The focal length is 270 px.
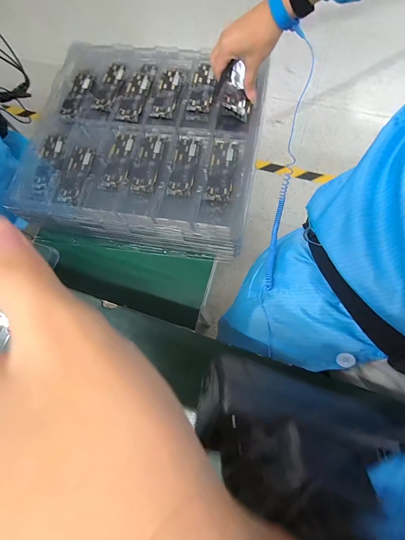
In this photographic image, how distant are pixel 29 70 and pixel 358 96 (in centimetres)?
145.8

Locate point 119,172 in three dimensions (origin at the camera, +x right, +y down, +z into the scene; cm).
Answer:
(-15.5, -18.2, 50.6)

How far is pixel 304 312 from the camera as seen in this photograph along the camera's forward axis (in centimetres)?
33.4

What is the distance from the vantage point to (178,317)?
0.512 m

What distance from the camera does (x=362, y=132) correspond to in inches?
44.18

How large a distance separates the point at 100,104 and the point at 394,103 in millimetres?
1188

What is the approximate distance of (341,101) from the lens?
3.817ft

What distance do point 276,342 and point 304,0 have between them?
0.479 m

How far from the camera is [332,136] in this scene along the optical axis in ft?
3.712

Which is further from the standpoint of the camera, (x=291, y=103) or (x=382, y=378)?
(x=291, y=103)

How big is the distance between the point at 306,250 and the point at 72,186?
430mm

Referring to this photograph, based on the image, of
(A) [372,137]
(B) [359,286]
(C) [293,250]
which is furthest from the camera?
(A) [372,137]

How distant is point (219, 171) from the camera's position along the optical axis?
1.590ft

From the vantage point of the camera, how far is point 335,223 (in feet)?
1.030

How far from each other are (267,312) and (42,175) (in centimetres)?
48.8

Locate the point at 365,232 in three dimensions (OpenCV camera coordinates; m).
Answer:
(0.175, -0.040, 0.290)

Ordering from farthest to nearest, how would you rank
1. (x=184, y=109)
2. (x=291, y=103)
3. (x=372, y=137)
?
(x=291, y=103) → (x=372, y=137) → (x=184, y=109)

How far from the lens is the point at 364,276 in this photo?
286mm

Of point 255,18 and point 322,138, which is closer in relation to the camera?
point 255,18

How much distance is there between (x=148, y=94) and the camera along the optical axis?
1.802ft

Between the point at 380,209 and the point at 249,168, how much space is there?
245 mm

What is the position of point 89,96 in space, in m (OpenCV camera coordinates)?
(-0.231, -0.353, 0.551)

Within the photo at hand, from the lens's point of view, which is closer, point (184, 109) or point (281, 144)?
point (184, 109)
